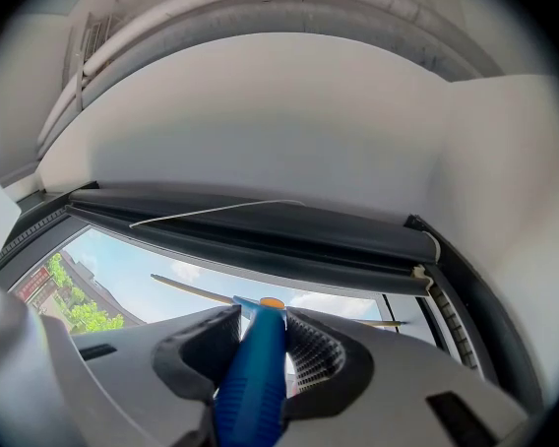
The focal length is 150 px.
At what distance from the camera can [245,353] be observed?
0.218ft

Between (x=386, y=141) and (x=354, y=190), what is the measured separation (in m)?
0.090

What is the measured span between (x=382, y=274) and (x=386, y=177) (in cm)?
15.8

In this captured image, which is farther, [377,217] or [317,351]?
[377,217]

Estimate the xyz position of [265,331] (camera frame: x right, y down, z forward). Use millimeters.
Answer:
(-9, 74, 86)

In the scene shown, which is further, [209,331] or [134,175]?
[134,175]

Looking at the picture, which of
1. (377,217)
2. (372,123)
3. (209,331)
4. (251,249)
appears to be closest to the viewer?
(209,331)

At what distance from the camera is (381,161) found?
0.199m

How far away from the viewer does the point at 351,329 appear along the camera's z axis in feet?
0.206

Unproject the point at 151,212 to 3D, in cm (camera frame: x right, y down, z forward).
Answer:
(-16.7, -1.8, 15.3)

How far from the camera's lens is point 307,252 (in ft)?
0.477

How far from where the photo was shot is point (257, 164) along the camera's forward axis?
225mm

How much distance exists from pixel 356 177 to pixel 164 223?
274 mm

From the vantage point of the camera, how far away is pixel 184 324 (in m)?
0.055

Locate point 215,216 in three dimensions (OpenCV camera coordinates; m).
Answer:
(-0.070, -0.009, 0.152)

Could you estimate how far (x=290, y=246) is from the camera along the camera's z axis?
0.484ft

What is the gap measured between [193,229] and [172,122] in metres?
0.217

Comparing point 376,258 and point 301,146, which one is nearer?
point 376,258

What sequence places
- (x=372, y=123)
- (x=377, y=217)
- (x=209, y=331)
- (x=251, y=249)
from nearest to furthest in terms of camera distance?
(x=209, y=331)
(x=251, y=249)
(x=372, y=123)
(x=377, y=217)

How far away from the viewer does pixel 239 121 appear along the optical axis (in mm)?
196

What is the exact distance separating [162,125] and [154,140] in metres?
0.038

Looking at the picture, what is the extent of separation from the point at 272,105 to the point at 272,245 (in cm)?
19.4

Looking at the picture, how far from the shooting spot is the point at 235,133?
0.204 metres
